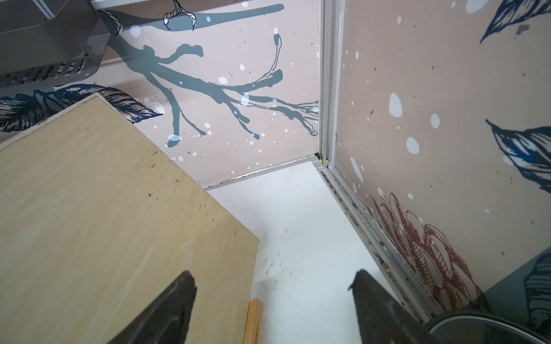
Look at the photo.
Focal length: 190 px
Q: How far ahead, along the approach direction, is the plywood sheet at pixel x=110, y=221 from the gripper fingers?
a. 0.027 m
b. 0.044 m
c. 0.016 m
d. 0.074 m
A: d
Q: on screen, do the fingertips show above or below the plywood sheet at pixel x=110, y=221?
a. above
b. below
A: b
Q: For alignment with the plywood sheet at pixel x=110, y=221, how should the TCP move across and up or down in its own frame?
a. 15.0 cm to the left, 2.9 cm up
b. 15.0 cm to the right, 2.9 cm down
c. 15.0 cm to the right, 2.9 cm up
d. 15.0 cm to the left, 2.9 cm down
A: d
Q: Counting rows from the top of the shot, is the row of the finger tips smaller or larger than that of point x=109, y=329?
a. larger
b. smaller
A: b
